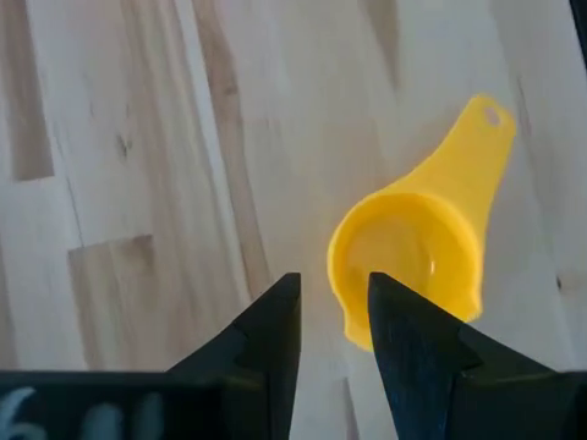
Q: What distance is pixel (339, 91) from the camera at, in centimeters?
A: about 22.8 centimeters
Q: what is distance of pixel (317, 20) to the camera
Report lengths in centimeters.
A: about 23.0 centimeters
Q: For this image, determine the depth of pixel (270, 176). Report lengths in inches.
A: about 8.7 inches
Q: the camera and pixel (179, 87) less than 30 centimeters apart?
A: yes
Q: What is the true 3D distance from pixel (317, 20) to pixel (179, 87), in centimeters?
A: about 8.9 centimeters
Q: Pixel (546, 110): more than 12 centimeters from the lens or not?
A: yes
